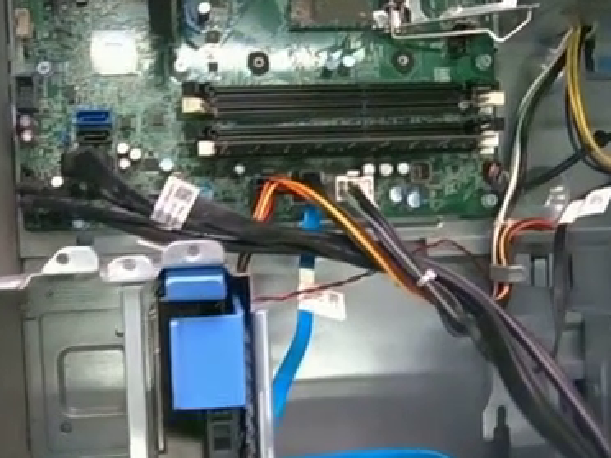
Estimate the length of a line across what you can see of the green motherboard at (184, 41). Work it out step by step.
Actual size ≈ 24.3 cm
Endpoints: (13, 41), (491, 41)
Size in pixels = 491 − 13 = 478 px
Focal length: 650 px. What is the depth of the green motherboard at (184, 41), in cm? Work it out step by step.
Depth = focal length × actual size / size in pixels = 650 × 24.3 / 478 = 33.0 cm
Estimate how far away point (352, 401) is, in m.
0.354
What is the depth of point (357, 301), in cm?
35.4
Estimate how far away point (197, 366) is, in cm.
18.5
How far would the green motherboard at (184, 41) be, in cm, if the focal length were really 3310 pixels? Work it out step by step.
Depth = focal length × actual size / size in pixels = 3310 × 24.3 / 478 = 168.3 cm
